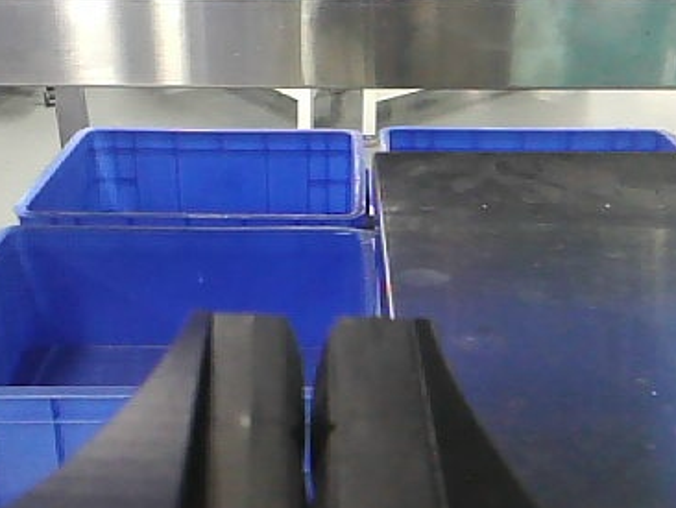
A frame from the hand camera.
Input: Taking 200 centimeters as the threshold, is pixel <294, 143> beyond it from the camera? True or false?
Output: false
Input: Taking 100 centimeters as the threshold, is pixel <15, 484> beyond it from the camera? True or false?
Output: false
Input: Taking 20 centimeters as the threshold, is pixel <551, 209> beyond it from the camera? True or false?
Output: true
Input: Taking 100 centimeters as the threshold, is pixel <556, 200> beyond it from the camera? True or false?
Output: false
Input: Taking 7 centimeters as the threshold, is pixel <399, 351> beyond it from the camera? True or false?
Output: true
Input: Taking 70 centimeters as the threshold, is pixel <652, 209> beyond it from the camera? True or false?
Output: false
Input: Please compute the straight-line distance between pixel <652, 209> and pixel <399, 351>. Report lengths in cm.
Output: 44.7
